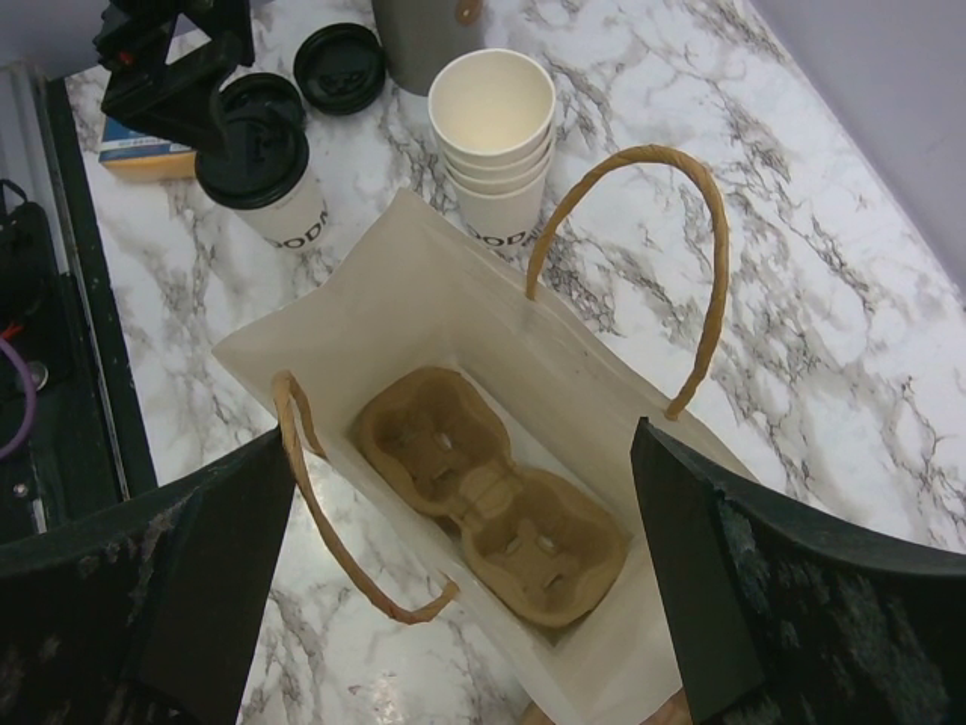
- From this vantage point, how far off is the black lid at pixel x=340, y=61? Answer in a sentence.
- From the viewpoint of this photo, the black lid at pixel x=340, y=61 is 0.604m away.
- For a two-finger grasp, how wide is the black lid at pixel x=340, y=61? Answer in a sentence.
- Width-wise, the black lid at pixel x=340, y=61 comes in at 0.092m.
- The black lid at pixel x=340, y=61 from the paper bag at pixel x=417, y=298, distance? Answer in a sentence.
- Between the black lid at pixel x=340, y=61 and the paper bag at pixel x=417, y=298, the distance is 0.388m.
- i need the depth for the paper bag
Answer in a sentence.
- The distance between the lens and the paper bag is 0.351m.
